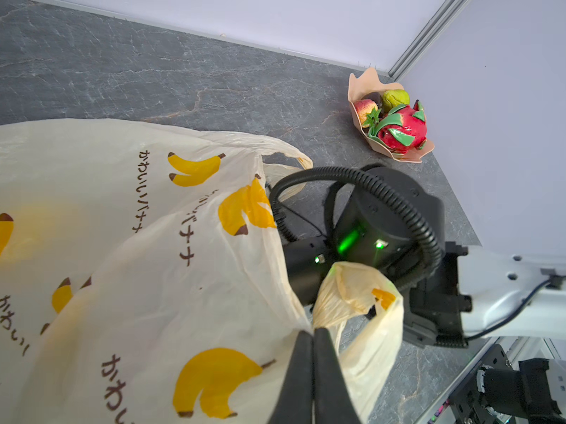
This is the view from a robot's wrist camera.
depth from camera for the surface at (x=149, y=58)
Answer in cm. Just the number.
41.4
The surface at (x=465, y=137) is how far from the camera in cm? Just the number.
62.1
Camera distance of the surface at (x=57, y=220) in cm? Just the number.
25.3
